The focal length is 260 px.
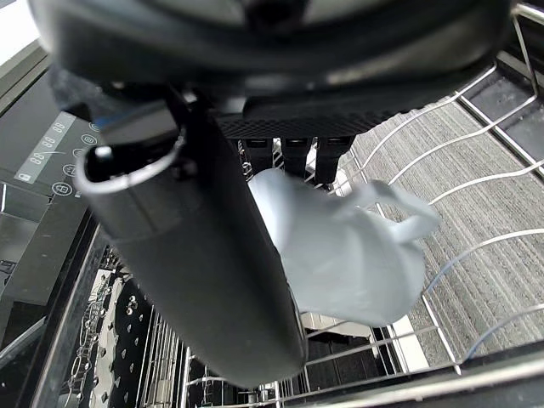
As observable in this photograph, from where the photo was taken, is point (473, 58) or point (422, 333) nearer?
point (473, 58)

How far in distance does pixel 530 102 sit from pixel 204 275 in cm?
25.0

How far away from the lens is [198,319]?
2.42 inches

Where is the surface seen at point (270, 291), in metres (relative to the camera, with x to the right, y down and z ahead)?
(-0.001, 0.022, 0.068)

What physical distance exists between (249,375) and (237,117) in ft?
0.243

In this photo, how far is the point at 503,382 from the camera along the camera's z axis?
0.362 feet

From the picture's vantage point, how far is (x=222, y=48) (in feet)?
0.133

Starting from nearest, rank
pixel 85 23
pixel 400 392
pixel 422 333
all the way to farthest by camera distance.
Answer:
pixel 85 23 < pixel 400 392 < pixel 422 333

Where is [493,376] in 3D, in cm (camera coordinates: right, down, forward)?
(9.7, 7.5, 11.2)

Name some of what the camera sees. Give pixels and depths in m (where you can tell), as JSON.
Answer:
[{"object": "cup", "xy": [339, 256]}, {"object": "handle", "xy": [407, 223], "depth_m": 0.163}]

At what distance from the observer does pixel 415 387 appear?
13.0 centimetres

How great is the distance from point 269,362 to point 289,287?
0.023m

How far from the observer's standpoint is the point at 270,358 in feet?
0.251

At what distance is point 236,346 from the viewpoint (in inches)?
2.74

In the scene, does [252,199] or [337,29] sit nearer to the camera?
[337,29]

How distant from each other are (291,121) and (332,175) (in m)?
0.084

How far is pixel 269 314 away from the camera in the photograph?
69 millimetres

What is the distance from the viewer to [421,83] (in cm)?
4.9
